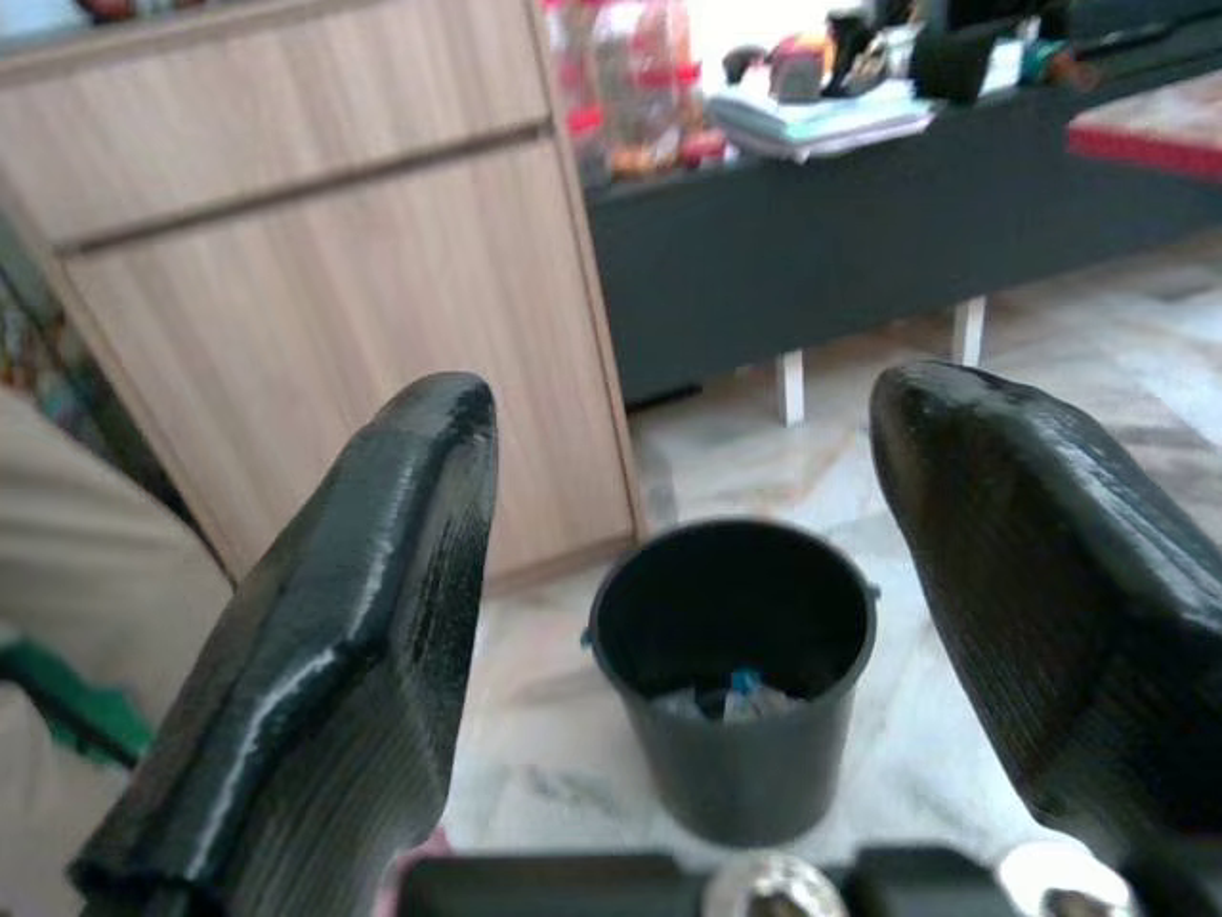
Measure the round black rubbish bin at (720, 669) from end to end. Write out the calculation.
True span ≈ 34.9 cm
Endpoints: (680, 822), (760, 521)
Apparent span = √((760 - 680)² + (822 - 521)²) = 311 px
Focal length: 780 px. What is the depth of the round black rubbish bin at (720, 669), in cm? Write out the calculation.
Distance from the camera = focal length · true span / apparent span = 780 · 34.9 / 311 = 87.5 cm
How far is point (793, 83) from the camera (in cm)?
112.7
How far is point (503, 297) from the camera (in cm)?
95.3
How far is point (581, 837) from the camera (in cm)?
91.3
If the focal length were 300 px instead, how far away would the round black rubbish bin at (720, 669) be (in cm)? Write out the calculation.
Distance from the camera = focal length · true span / apparent span = 300 · 34.9 / 311 = 33.7 cm
